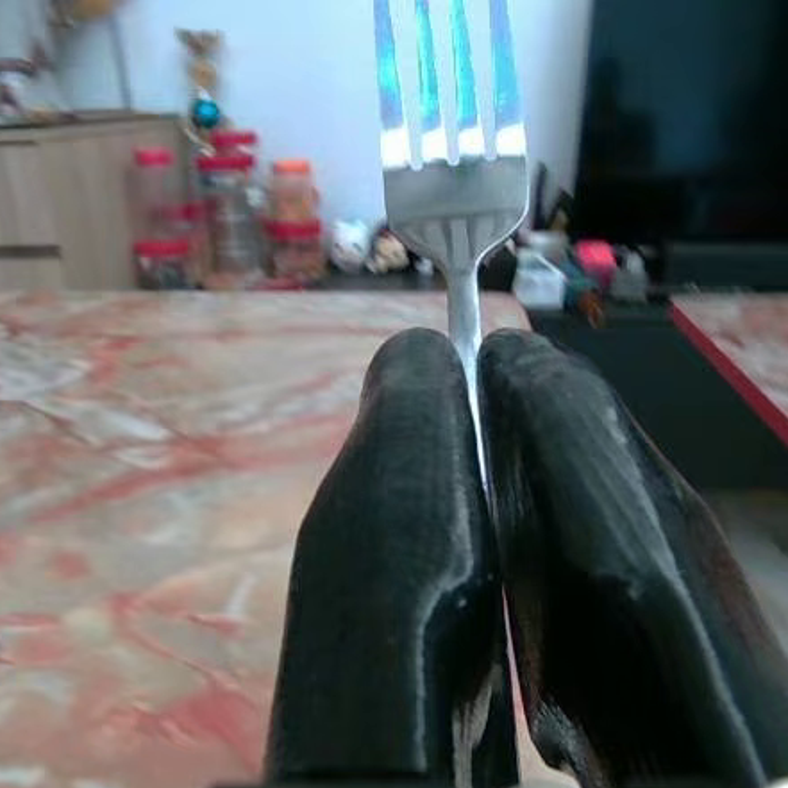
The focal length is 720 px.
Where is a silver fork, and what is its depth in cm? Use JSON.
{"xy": [456, 195], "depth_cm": 11.3}
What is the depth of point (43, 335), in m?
0.702
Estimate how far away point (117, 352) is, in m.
0.645
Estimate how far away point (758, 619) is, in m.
0.069
